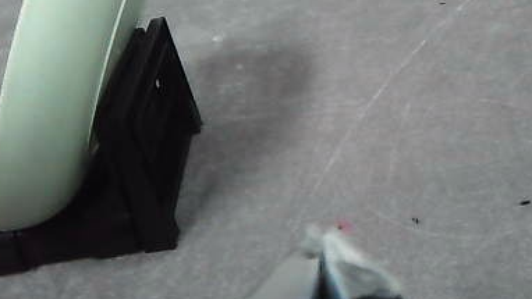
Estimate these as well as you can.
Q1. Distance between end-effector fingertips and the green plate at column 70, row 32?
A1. 14.9 cm

